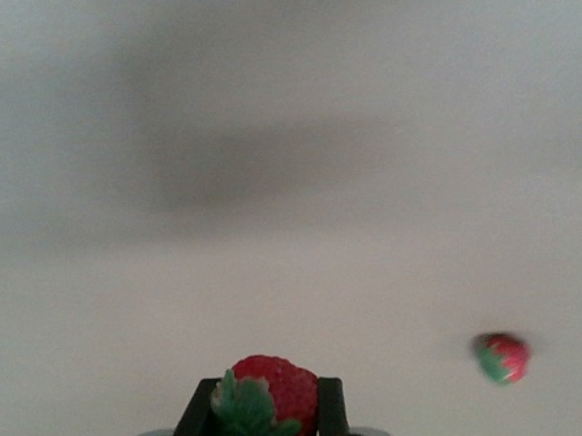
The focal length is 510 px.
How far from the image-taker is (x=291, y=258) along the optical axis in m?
0.330

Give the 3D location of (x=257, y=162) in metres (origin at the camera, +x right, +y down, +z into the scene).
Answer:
(-0.019, -0.032, 0.290)

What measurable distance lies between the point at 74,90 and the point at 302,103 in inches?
4.92

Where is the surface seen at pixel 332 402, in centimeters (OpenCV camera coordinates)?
(1.2, 5.1, 13.8)

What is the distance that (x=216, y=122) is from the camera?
278 mm

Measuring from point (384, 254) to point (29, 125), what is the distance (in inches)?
8.90

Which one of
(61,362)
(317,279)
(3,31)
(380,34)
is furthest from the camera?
(61,362)

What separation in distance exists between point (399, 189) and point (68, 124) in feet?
0.633

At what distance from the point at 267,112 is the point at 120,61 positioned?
0.080m

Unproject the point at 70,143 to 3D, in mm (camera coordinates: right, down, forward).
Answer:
(-129, -44, 298)

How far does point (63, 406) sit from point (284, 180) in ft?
1.128

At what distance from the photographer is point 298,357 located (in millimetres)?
391

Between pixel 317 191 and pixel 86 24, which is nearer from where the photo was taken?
pixel 86 24

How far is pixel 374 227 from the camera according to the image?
307mm

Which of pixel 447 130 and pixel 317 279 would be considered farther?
pixel 317 279

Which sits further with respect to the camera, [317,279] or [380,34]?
[317,279]

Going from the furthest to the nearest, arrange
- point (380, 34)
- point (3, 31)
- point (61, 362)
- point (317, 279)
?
point (61, 362), point (317, 279), point (3, 31), point (380, 34)

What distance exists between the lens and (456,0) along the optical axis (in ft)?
0.735

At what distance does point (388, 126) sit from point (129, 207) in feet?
0.555

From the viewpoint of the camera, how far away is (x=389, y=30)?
23.6 cm

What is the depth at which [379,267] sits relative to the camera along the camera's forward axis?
32.5 centimetres

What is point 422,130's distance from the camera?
26.5 centimetres

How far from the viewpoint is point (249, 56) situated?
253 millimetres
